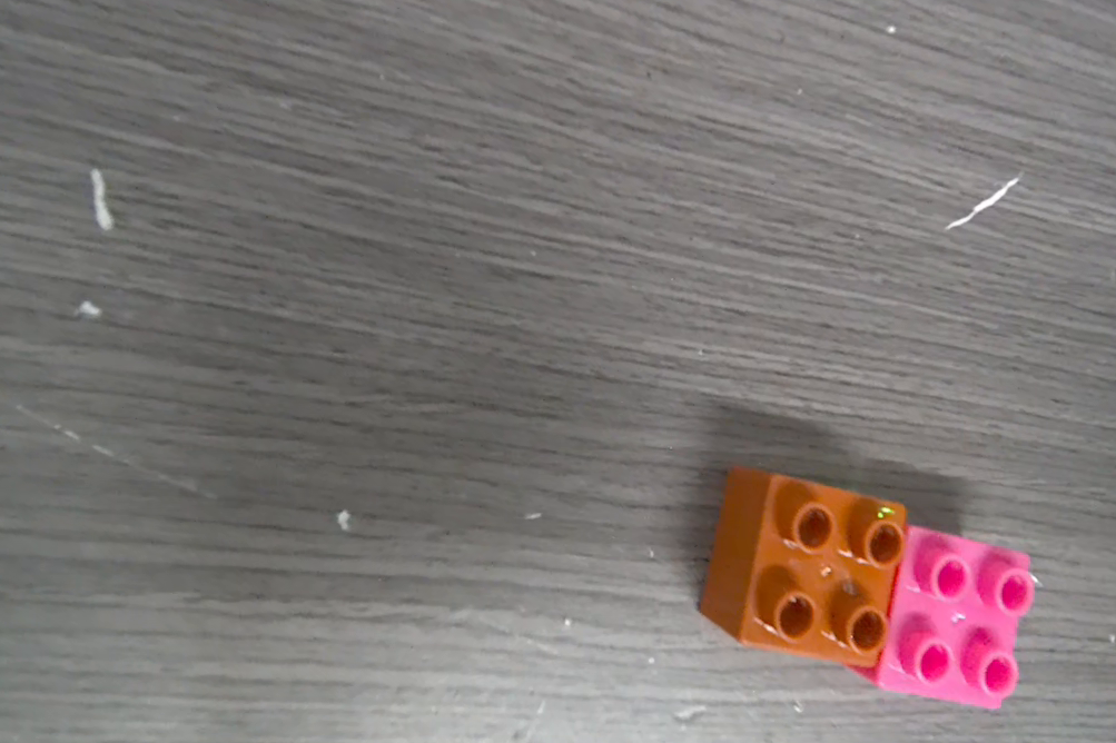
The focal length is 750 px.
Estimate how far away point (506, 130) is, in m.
0.147
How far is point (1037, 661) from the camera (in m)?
0.183
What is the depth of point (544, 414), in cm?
15.0
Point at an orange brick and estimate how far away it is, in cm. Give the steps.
Location: (809, 545)
Endpoints: (786, 651), (822, 486)
Apparent size = sqrt((822 - 786)**2 + (651 - 486)**2) = 169 px
True size ~ 3.0 cm
Depth = focal length * true size / apparent size = 750 * 3.0 / 169 = 13.3 cm
